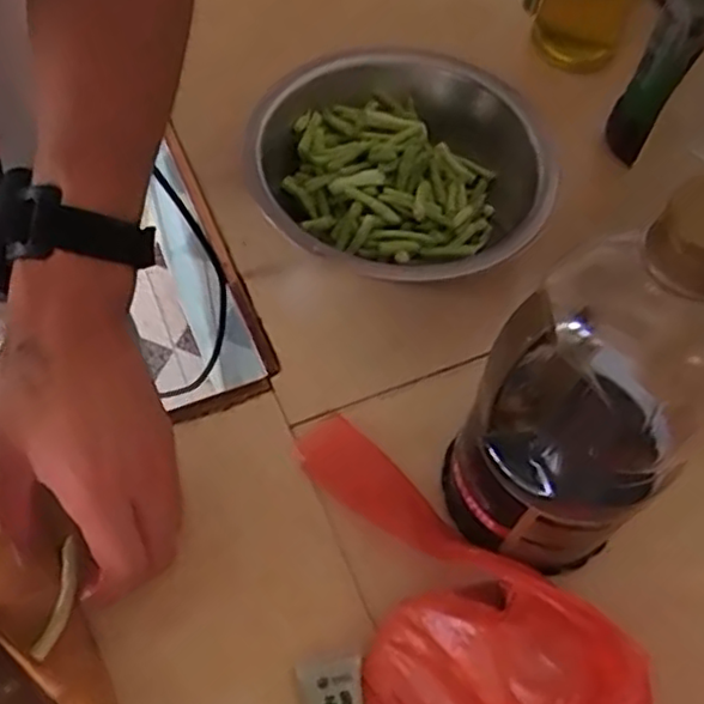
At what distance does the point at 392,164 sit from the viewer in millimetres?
522

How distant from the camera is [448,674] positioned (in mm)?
380

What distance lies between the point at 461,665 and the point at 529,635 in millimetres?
36

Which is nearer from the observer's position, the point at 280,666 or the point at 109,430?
the point at 109,430

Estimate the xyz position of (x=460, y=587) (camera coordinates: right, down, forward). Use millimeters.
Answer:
(57, 124, 413)

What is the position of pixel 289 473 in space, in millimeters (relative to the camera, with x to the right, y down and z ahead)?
(-38, 73, 465)

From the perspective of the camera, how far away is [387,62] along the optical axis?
0.554 meters

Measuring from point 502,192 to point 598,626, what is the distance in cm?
34.1

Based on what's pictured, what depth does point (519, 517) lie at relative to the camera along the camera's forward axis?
0.382 metres

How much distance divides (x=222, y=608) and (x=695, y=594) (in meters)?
0.264

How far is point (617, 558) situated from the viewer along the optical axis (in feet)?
1.461

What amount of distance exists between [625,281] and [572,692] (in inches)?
7.53

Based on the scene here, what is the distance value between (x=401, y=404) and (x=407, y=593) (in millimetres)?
122

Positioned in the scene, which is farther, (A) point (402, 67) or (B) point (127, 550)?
(A) point (402, 67)

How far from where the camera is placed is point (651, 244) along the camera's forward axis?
0.266 m

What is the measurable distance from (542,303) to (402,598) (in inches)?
7.68

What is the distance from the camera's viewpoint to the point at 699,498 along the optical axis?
0.470 m

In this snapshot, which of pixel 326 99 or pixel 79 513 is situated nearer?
pixel 79 513

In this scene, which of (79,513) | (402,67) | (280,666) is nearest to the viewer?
(79,513)

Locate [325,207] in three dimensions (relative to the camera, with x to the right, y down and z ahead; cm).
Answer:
(-1.9, -10.3, 54.2)

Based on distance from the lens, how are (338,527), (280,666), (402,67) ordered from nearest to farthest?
(280,666), (338,527), (402,67)

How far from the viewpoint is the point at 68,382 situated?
0.357 meters

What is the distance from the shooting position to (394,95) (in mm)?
567
